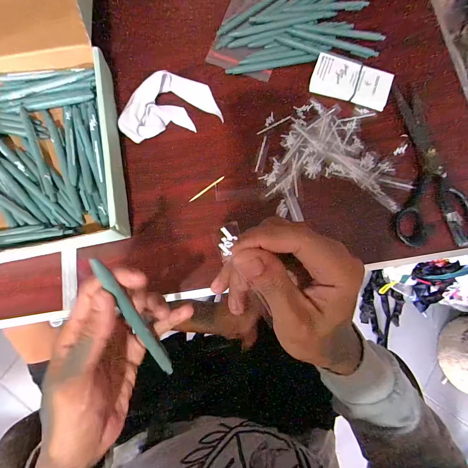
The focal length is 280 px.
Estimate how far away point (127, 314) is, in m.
0.23
